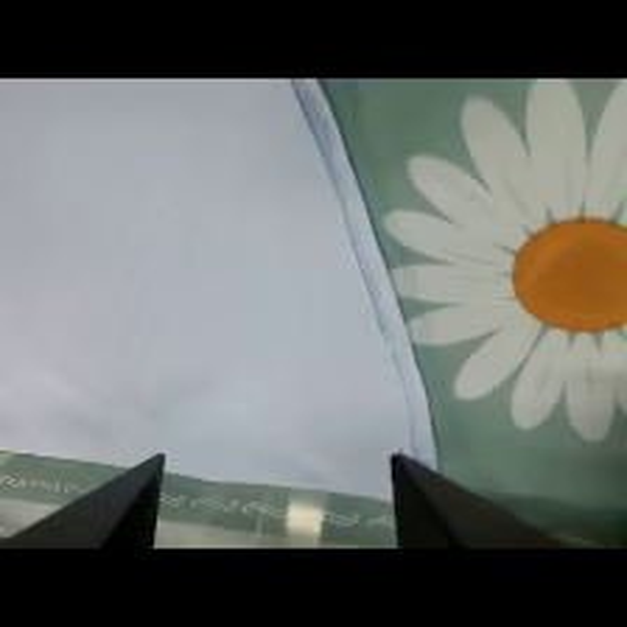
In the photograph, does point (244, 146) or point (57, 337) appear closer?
point (244, 146)

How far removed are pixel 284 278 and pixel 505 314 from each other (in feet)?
0.258

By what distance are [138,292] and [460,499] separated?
0.169m

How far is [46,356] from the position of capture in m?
0.335

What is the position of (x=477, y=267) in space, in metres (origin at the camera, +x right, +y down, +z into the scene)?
(0.064, -0.026, 0.201)

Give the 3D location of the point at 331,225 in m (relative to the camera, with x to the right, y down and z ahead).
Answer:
(0.020, -0.042, 0.216)

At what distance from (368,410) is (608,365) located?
89mm

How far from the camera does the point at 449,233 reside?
0.199 meters

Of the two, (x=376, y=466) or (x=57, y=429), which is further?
(x=57, y=429)

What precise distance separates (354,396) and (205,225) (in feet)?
0.288

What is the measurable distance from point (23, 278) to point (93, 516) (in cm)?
19.0

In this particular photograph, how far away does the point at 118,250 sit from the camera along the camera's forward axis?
0.878 feet

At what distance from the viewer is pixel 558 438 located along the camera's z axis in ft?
0.726

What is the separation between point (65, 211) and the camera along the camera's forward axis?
26.8cm

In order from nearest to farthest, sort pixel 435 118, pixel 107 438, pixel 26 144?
pixel 435 118 < pixel 26 144 < pixel 107 438

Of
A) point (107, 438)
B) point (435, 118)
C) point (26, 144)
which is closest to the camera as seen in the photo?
point (435, 118)

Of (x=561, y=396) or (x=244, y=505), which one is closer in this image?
(x=561, y=396)

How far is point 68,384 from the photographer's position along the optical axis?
13.46 inches

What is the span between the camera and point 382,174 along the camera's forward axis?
199mm

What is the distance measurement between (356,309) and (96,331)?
0.446ft

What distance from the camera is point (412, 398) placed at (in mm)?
241

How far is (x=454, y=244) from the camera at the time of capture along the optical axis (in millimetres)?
200

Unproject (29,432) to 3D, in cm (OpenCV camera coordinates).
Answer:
(-14.4, 4.9, 38.1)
